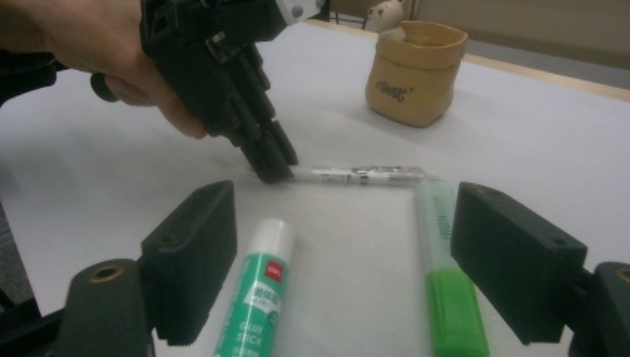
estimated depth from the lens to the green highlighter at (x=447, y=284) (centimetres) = 16.5
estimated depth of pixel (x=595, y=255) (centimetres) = 19.5
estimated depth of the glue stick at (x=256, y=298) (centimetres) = 15.1
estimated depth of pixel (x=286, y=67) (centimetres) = 43.6
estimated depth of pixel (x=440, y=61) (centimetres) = 26.8
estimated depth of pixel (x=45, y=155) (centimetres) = 29.1
